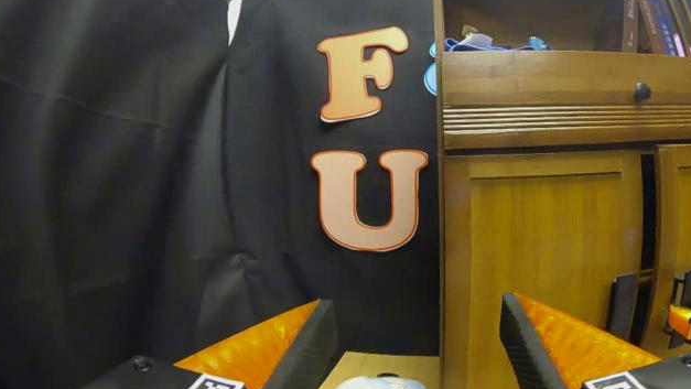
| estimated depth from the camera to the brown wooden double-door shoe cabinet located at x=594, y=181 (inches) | 14.7 |
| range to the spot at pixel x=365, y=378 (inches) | 27.1 |
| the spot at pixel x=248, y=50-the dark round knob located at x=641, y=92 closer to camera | dark round knob located at x=641, y=92 |
